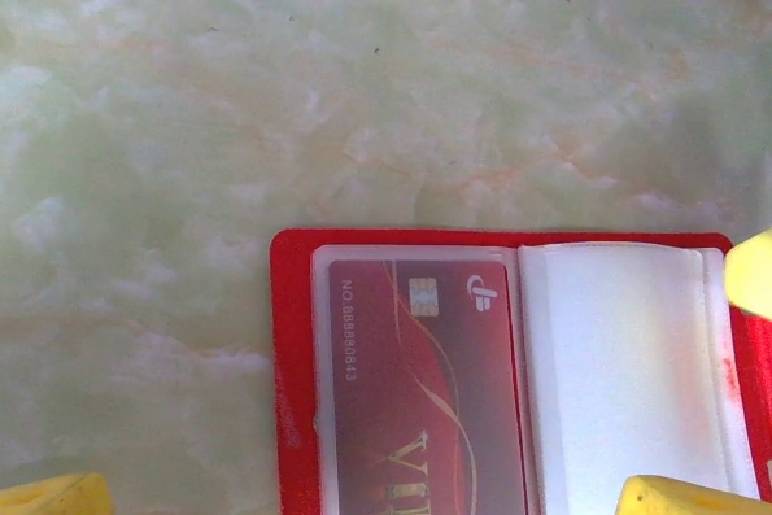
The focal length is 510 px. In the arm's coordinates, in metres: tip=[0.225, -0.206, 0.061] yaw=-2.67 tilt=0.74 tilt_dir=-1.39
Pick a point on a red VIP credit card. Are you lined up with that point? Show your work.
Red VIP credit card: pixel (415, 353)
Going straight down, the gripper lands at: (320, 451)
Offset right in the image ≈ 0.025 m
Offset up in the image ≈ 0.027 m
Image right, in the arm's axes = (cos(yaw), sin(yaw)) = (cos(-2.67), sin(-2.67)) = (-0.891, -0.454)
Image up, in the arm's axes = (-sin(yaw), cos(yaw)) = (0.454, -0.891)
Move = offset right × image right + offset up × image up = 0.025 × (-0.891, -0.454) + 0.027 × (0.454, -0.891) = (-0.010, -0.035) m
Goal = tip + move = (0.225, -0.206) + (-0.010, -0.035) = (0.215, -0.241) m
Distance to move = √((-0.010)² + (-0.035)²) = 0.036 m
Lined up (within 0.02 m)? 0.036 ≥ 0.02, so no
